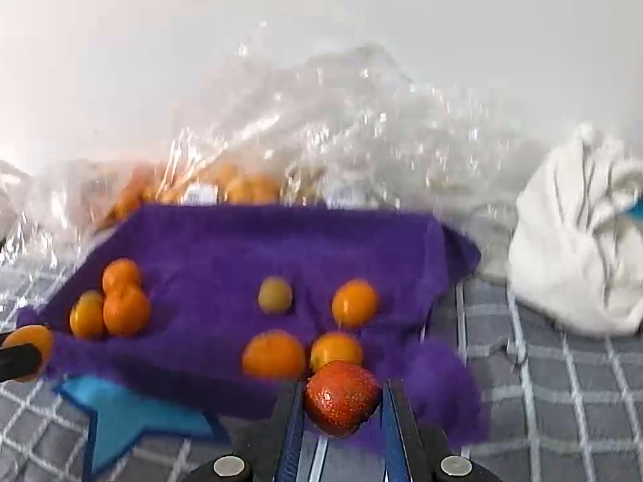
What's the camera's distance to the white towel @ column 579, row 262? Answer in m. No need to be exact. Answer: 0.25m
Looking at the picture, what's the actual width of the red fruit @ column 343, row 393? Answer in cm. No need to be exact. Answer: 2cm
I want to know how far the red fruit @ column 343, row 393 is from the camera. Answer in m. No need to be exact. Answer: 0.11m
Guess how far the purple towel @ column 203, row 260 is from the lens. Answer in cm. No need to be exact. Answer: 38cm
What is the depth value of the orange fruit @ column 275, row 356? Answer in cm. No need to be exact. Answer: 24cm
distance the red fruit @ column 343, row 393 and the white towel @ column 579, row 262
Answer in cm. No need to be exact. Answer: 22cm
